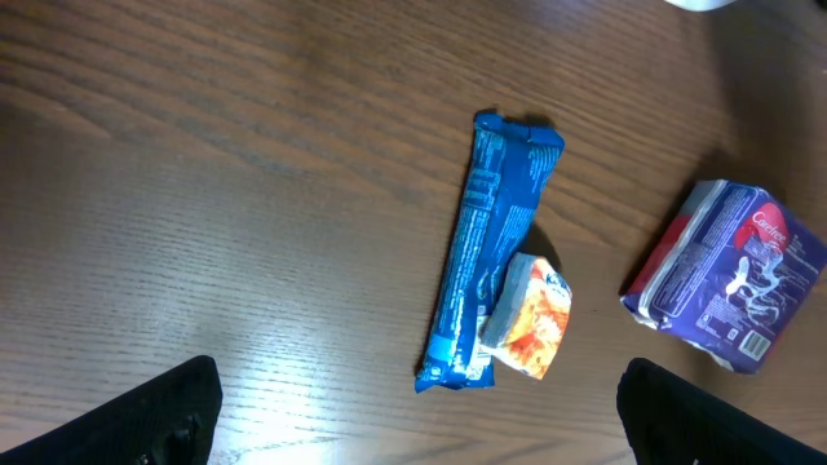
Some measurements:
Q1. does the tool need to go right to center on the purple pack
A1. yep

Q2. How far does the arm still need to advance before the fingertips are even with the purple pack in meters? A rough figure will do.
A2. 0.20 meters

